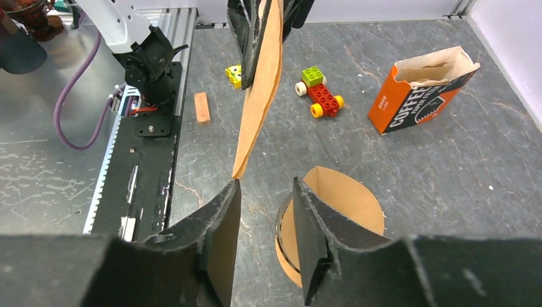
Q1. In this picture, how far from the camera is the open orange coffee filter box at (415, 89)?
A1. Depth: 421 millimetres.

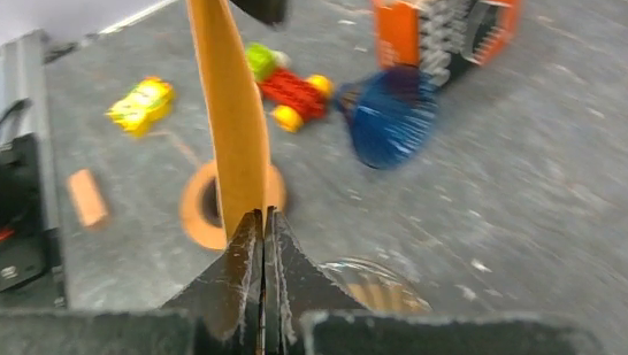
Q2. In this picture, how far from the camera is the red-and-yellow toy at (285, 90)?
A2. Depth: 503 millimetres.

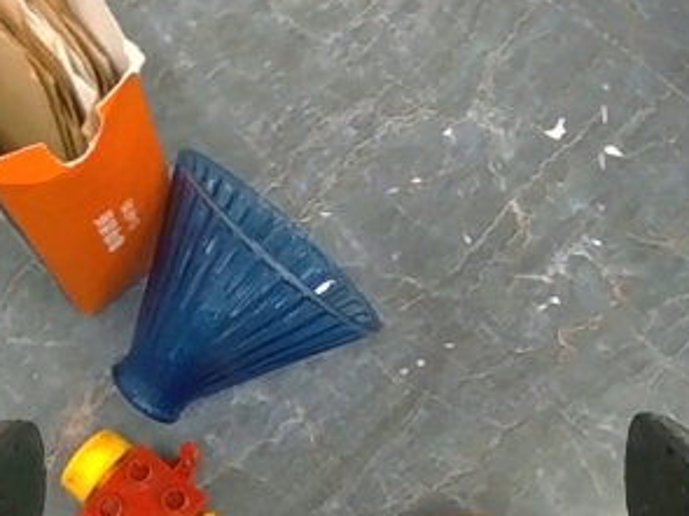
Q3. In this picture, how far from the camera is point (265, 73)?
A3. Depth: 436 millimetres.

